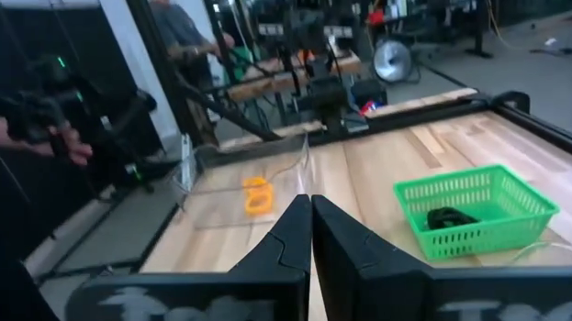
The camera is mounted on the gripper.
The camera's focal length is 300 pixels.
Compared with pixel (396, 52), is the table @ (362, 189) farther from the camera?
no
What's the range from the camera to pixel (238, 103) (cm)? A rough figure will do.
185 cm
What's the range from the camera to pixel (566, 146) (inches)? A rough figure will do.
19 in
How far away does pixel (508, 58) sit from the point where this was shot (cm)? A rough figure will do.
365 cm
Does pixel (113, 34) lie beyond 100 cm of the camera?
yes
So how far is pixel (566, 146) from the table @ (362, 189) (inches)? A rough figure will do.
13 in
